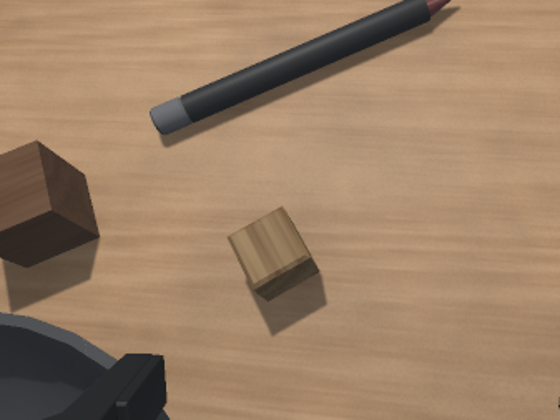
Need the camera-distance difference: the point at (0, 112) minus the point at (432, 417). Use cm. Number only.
8.1
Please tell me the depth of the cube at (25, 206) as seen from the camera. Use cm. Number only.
18.0
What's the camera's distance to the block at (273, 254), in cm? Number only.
16.2
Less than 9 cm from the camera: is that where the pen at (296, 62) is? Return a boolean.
False
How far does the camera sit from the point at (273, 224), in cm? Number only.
16.6
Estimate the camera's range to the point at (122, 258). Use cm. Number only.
19.6
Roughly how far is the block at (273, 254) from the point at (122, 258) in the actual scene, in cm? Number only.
6.2
